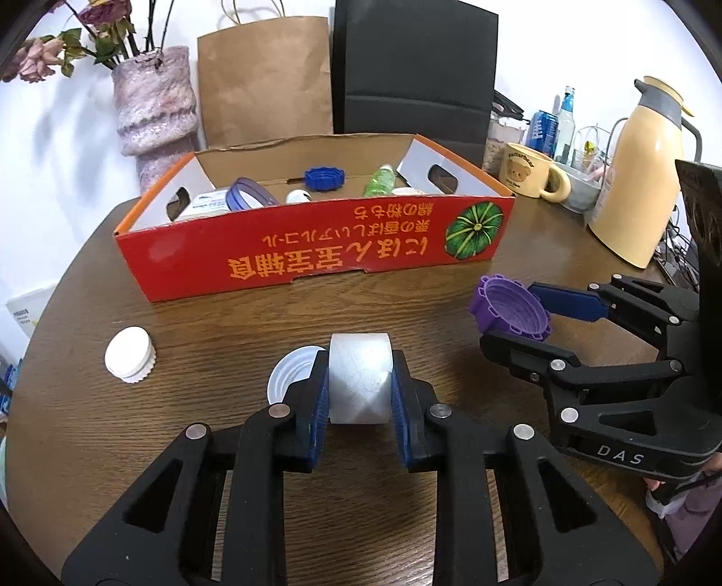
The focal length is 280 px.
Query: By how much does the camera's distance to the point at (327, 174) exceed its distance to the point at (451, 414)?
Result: 267 millimetres
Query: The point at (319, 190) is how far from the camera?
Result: 344 millimetres
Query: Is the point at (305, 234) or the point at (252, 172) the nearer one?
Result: the point at (305, 234)
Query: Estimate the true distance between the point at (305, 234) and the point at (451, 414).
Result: 146 millimetres
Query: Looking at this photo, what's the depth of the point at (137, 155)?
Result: 264 millimetres
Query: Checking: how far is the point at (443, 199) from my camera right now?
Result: 189 millimetres
